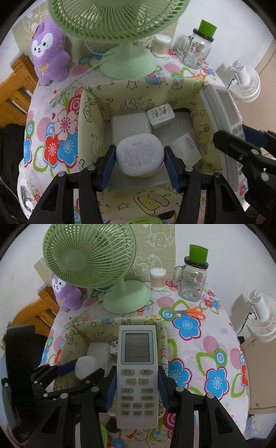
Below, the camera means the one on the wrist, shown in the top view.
Out of the white rounded earbud case at (139,156) and the white plug adapter at (161,115), the one further from the camera is the white plug adapter.
Out of the spot at pixel (141,114) and the spot at pixel (228,104), closest to the camera is the spot at pixel (228,104).
The camera is separated from the yellow fabric box at (155,90) by 142 mm.
Measured in 3D, the distance from the white flat block at (130,124) to the yellow fabric box at (155,90) is 61 mm.
Of the white flat block at (130,124) and the spot at pixel (150,201), the one in front from the camera's view is the spot at pixel (150,201).
